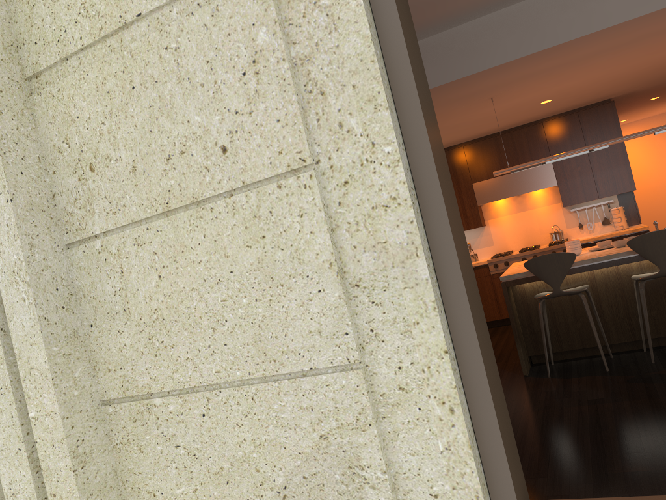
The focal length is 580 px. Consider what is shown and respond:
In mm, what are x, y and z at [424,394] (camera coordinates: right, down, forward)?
(232, 365, 1462)

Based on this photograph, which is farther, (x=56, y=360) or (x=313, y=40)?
(x=56, y=360)

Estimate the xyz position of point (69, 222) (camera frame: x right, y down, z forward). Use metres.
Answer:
(-0.87, -0.09, 1.91)

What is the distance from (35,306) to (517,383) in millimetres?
4185

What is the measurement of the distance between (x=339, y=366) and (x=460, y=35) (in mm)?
3812

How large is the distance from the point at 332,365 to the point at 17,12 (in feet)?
5.18

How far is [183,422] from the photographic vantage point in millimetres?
1778

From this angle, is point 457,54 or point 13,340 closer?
point 13,340

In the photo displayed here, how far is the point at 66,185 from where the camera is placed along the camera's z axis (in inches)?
75.0

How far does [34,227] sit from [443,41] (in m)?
3.74

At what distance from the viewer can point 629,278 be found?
504 cm

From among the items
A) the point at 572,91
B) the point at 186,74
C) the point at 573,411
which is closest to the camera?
the point at 186,74

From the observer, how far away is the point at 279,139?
1547 millimetres

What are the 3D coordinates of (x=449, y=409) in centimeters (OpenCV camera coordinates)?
(29, 40, 144)

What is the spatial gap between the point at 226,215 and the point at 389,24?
0.67m

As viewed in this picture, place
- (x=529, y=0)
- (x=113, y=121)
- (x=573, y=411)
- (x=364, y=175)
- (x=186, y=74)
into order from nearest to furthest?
1. (x=364, y=175)
2. (x=186, y=74)
3. (x=113, y=121)
4. (x=573, y=411)
5. (x=529, y=0)

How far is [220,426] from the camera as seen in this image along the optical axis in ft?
5.64

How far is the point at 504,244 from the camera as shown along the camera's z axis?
8312mm

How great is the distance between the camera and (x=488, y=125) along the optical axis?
23.8 ft

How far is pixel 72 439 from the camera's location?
181cm

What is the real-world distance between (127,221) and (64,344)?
0.45 meters

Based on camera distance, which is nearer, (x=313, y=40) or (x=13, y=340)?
(x=313, y=40)

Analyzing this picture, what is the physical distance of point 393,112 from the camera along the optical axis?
147cm
